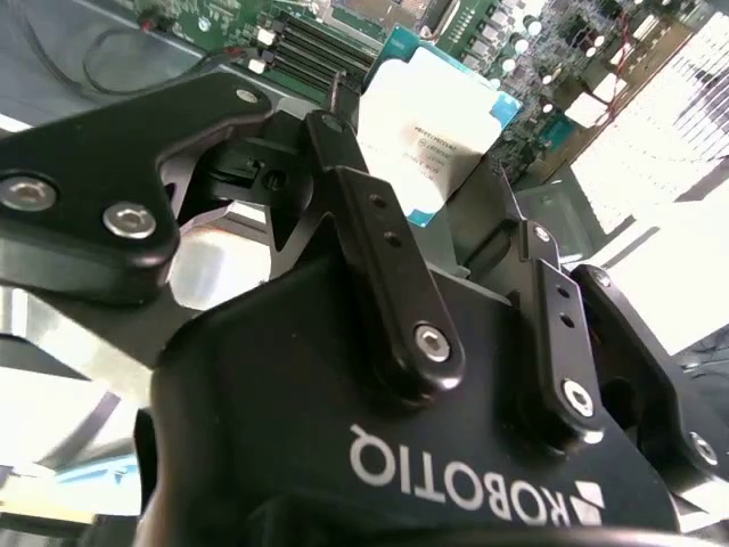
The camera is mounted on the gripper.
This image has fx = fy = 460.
As seen in the photo, which lies farther from the camera: the surface at <403, 201> or the surface at <365, 369>? The surface at <403, 201>
If I'm looking through this camera, how far away is the surface at <621, 104>? ~11.5 inches
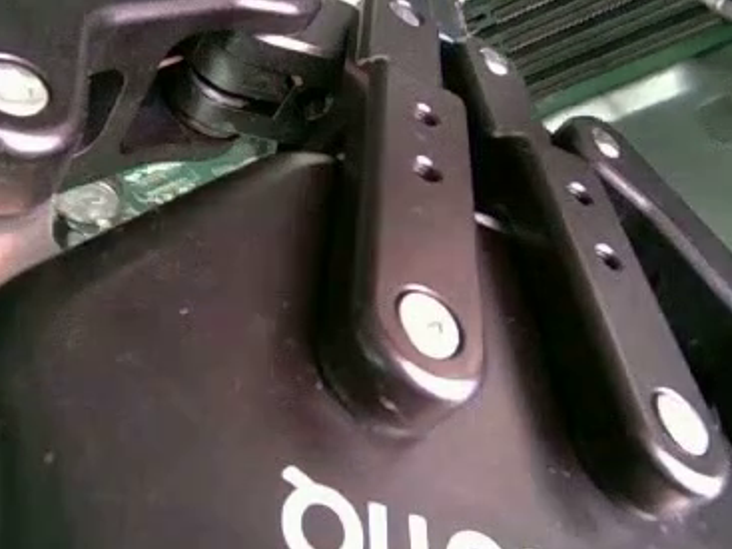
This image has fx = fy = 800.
As seen in the photo, which lies farther from the camera: the surface at <352, 388> or the surface at <519, 286>? The surface at <519, 286>
If I'm looking through this camera, how far away is the surface at <344, 16>? ~4.4 inches
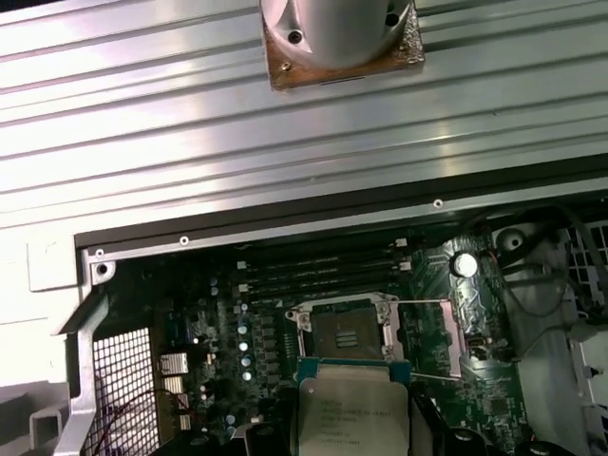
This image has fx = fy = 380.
As seen in the photo, which lies farther from the camera: the surface at <215, 139> or the surface at <366, 335>? The surface at <215, 139>
If I'm looking through this camera, how far away is the surface at <424, 157>? ~14.8 inches
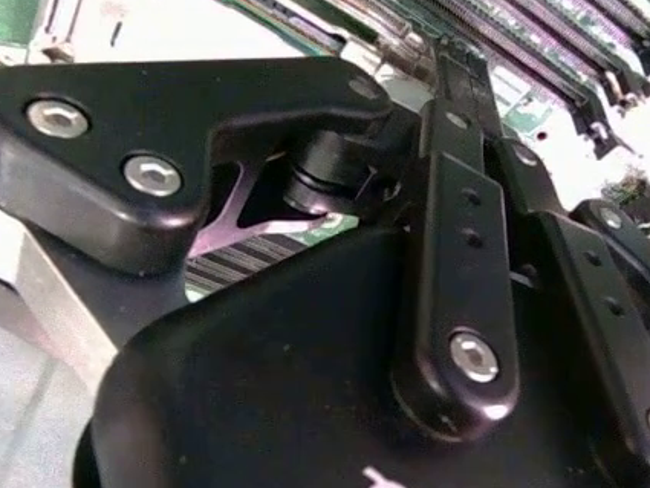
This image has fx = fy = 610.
As seen in the photo, which lies farther from the camera: the surface at <390, 214> or the surface at <384, 406>? The surface at <390, 214>
If I'm looking through this camera, how far away is the surface at <507, 199>? ~4.1 inches
